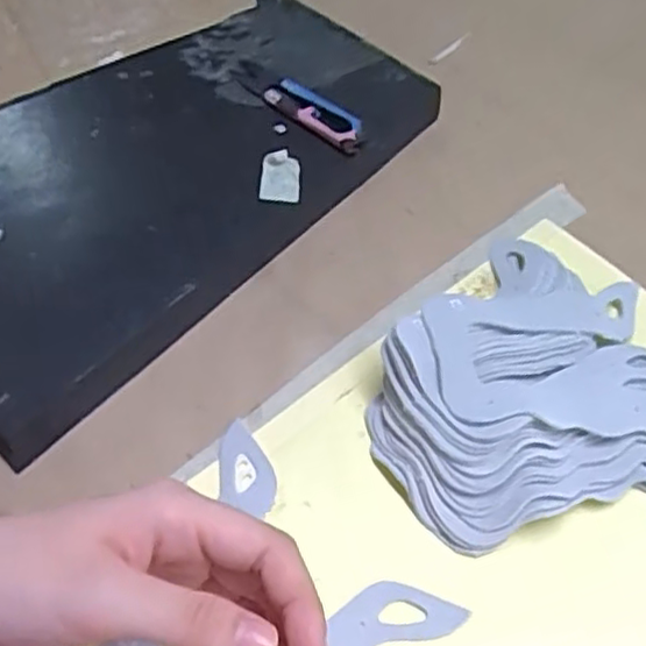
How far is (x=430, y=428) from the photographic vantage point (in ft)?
1.085

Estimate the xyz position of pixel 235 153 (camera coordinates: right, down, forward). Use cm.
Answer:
(-4.6, -8.9, 41.7)

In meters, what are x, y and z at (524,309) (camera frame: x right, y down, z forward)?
(0.095, -0.006, 0.367)

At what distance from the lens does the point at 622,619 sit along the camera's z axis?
31.0cm

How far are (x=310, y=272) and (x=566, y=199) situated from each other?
0.146m

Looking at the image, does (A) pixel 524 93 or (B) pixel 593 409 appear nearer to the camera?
(B) pixel 593 409

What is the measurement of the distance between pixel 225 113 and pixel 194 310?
0.396ft

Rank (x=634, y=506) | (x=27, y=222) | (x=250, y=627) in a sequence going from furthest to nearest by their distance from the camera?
1. (x=27, y=222)
2. (x=634, y=506)
3. (x=250, y=627)

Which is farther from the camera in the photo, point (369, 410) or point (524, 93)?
point (524, 93)

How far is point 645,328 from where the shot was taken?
14.80 inches

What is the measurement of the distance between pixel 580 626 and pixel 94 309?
0.827ft

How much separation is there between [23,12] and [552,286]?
1.052ft

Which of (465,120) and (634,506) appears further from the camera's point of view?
(465,120)

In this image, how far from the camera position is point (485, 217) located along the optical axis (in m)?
0.429

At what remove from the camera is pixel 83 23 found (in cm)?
44.2

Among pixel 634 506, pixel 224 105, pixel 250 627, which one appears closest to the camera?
pixel 250 627

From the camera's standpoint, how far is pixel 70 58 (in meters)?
0.442

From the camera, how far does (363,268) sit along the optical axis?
15.95 inches

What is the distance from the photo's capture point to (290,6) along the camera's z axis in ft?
1.588

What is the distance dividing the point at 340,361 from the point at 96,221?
14.0 cm

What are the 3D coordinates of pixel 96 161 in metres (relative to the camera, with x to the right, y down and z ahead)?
(-0.119, -0.084, 0.413)

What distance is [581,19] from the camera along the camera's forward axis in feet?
1.658

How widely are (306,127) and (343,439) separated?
17.4 centimetres
